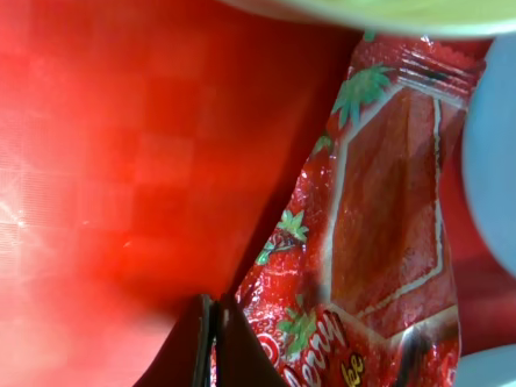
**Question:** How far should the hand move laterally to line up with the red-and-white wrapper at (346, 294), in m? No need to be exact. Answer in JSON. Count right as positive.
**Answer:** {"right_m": 0.03}

